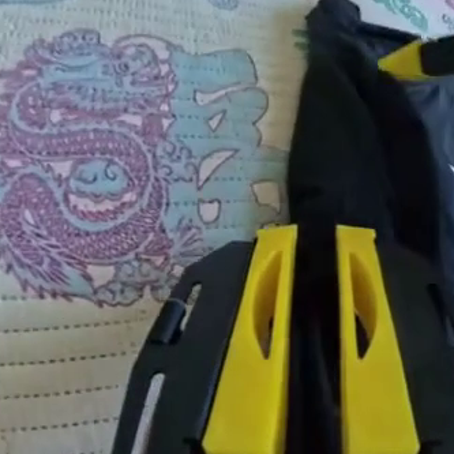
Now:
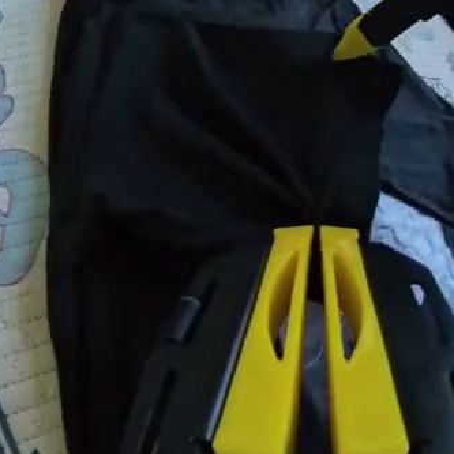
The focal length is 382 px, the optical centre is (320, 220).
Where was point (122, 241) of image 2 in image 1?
hidden
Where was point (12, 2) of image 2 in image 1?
out of view
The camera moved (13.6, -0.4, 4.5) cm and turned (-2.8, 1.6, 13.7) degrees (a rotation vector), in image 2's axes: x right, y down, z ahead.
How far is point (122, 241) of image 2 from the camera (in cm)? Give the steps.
Match in image 1: hidden, so can't triangulate
Depth by eye ≈ 18.9 cm
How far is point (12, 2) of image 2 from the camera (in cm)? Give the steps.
Match in image 1: out of view, so can't triangulate
Depth by eye ≈ 21.9 cm
